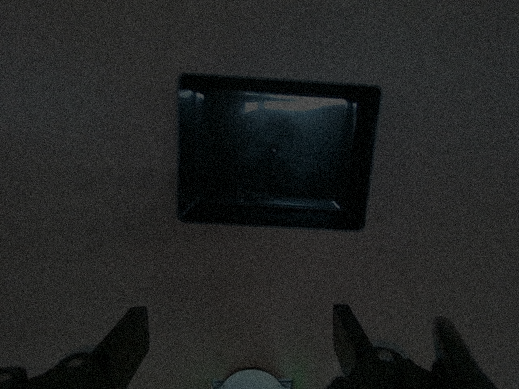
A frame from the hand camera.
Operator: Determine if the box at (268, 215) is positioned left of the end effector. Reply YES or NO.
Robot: NO.
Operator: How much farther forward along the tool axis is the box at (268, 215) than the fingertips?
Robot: 43.0 cm.
